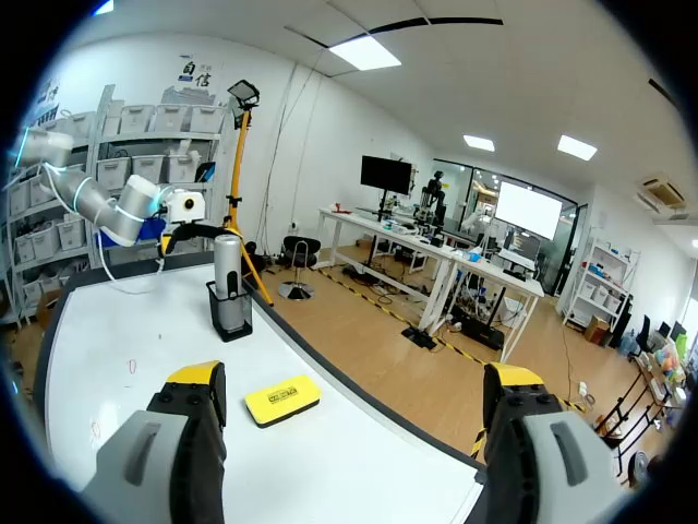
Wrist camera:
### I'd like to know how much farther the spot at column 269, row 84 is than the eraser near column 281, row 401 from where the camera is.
5.3ft

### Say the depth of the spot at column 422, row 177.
17.1ft

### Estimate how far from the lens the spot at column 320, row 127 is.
8.8ft

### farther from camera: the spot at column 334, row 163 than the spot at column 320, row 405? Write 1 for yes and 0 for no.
1

